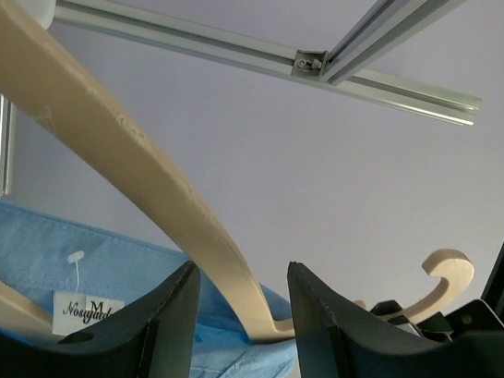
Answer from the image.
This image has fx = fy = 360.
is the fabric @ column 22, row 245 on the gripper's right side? No.
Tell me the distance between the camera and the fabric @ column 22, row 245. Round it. 6 inches.
